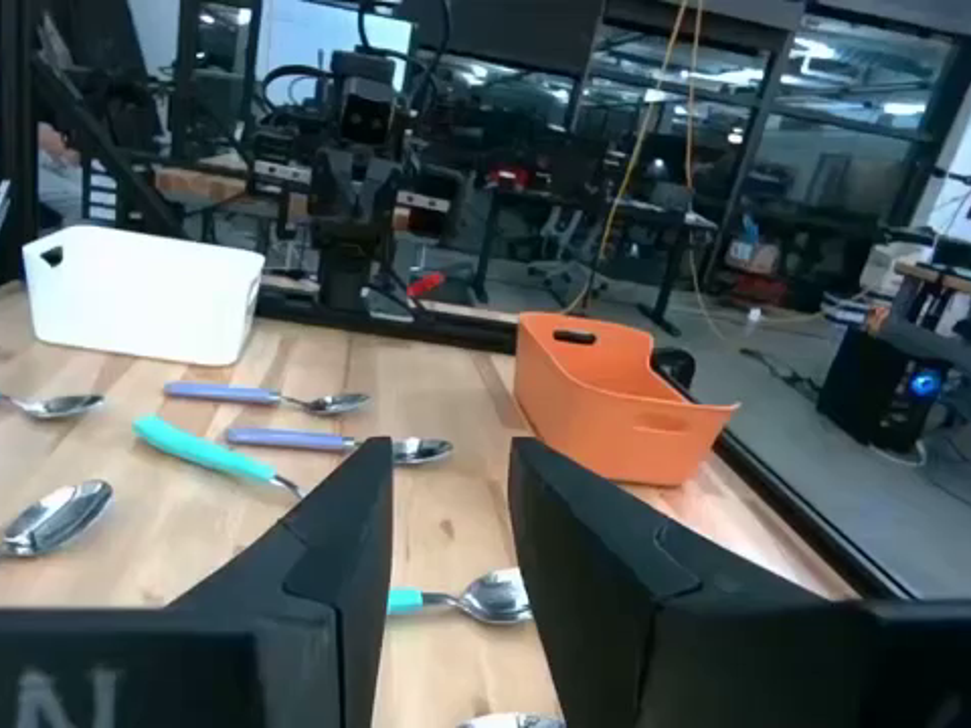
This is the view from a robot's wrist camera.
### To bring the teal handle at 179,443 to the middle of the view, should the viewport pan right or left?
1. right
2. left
2.

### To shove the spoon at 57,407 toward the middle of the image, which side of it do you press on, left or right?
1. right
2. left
2.

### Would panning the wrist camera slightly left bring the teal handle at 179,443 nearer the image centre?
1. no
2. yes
2.

